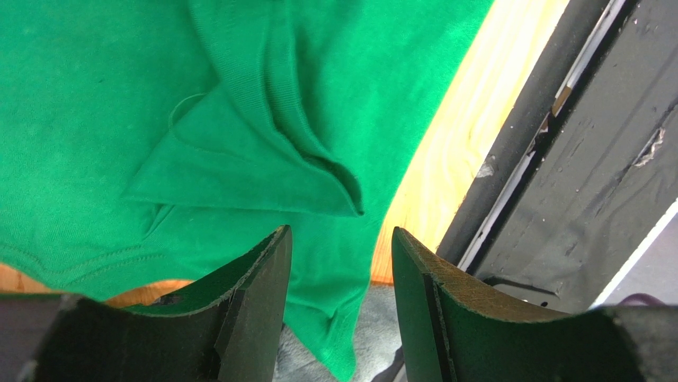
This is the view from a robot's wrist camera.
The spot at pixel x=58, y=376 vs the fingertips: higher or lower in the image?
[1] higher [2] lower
2
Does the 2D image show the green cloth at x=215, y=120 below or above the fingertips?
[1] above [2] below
1
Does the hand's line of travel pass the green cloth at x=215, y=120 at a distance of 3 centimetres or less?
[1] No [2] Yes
1
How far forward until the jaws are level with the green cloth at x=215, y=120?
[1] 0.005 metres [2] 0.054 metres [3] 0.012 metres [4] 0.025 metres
2
